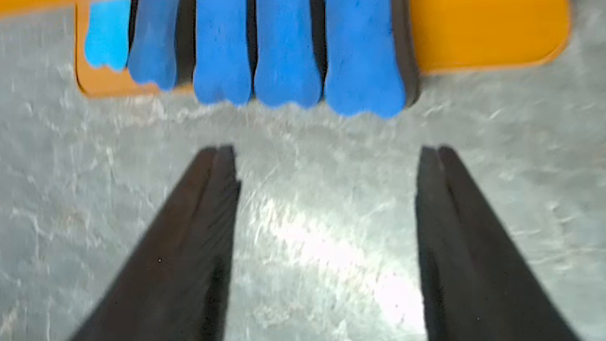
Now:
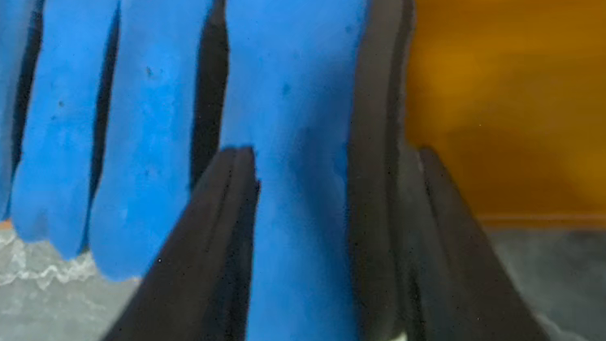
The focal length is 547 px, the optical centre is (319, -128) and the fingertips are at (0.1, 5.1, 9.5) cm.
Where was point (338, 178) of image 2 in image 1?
[389, 39]
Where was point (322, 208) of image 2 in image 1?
[383, 51]
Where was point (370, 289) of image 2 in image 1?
[406, 82]
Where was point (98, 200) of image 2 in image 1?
[258, 71]
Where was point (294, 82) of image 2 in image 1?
[362, 0]
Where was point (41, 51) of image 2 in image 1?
[197, 5]
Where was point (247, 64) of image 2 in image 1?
out of view
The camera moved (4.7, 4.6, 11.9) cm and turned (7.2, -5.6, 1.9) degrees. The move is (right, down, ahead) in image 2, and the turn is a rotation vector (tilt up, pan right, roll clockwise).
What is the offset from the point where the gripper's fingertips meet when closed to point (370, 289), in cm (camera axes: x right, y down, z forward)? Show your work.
Same point in image 1: (406, 82)
Lens distortion: small, but non-square pixels can throw off triangulation
Depth by eye ≈ 8.8 cm
Right of the camera ≈ 0.8 cm
Down from the camera ≈ 6.3 cm
Offset = (right, down, depth) - fingertips = (0.8, 6.3, 8.8) - (0.1, 5.1, 9.5) = (0.7, 1.2, -0.7) cm
Is that point where the fingertips would close? yes
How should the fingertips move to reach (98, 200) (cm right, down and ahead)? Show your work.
Same point in image 1: (258, 71)
Lens distortion: small
With the camera's turn undone = (258, 71) rotated by (-7.2, 5.6, -1.9) degrees = (318, 153)
Shift in x = 318 - 98 = 220 px
Pixels from centre = 318 - 319 = -1 px
Depth = (focal length * move right - pixels from centre * move ahead) / shift = (547 * 4.7 - (-1) * 11.9) / 220 = (2570.9 - (-11.9)) / 220 = 2582.8 / 220 = 11.7 cm
Right of the camera ≈ -4.7 cm
Down from the camera ≈ 6.6 cm
Offset = (right, down, depth) - fingertips = (-4.7, 6.6, 11.7) - (0.1, 5.1, 9.5) = (-4.8, 1.5, 2.2) cm
Is that point where the fingertips would close? no
